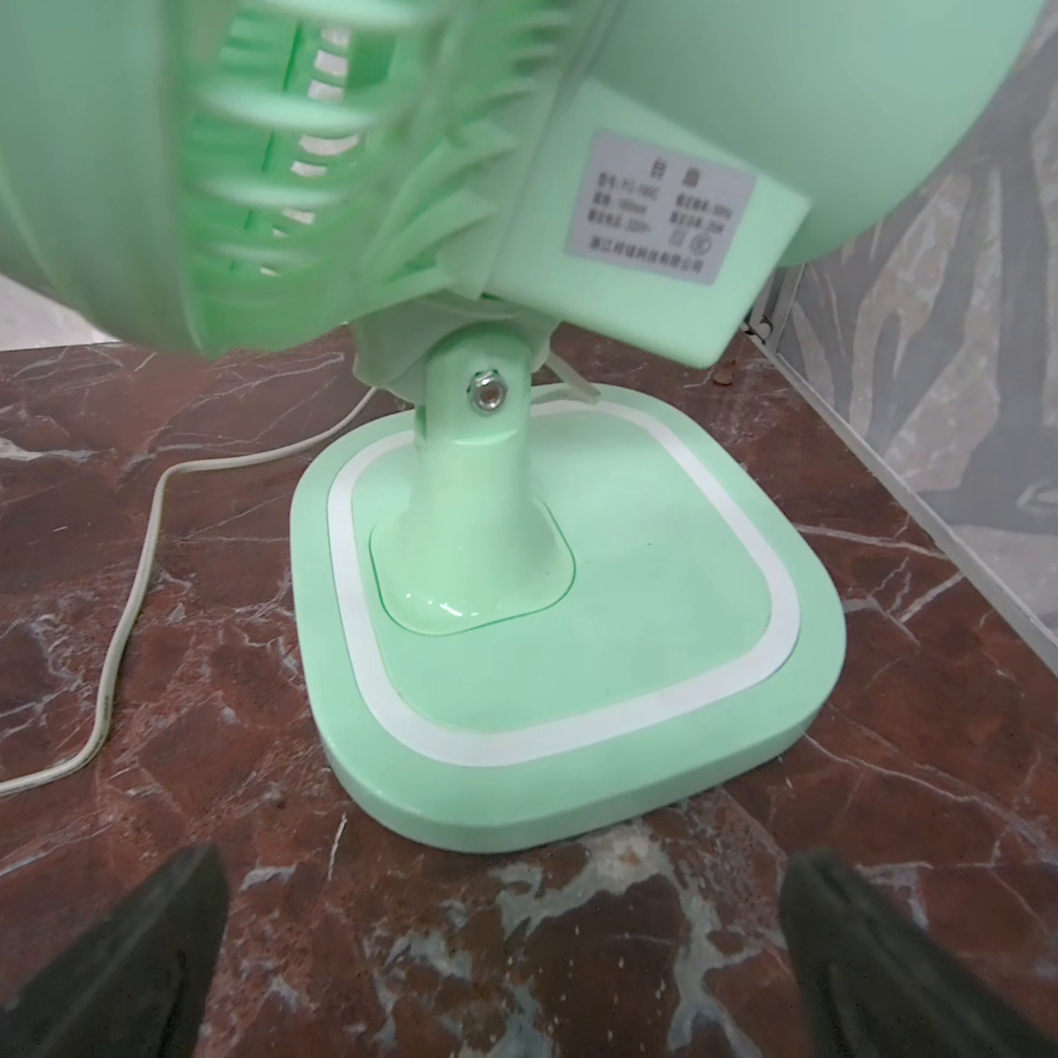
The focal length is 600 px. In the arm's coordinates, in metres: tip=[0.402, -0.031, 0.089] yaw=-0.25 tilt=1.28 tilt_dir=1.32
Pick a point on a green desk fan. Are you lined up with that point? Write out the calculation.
Green desk fan: at (450, 174)
Spot straight below the gripper: (503, 1002)
Offset right in the image: about -0.009 m
Offset up in the image: about 0.078 m
Image right, in the arm's axes = (cos(yaw), sin(yaw)) = (cos(-0.25), sin(-0.25)) = (0.969, -0.247)
Image up, in the arm's axes = (-sin(yaw), cos(yaw)) = (0.247, 0.969)
Move = offset right * image right + offset up * image up = -0.009 * (0.969, -0.247) + 0.078 * (0.247, 0.969) = (0.011, 0.078) m
New position = tip + move = (0.402, -0.031) + (0.011, 0.078) = (0.413, 0.047) m
Length of the move = sqrt(0.011^2 + 0.078^2) = 0.079 m
Lined up (within 0.02 m)? 0.079 >= 0.02, so no
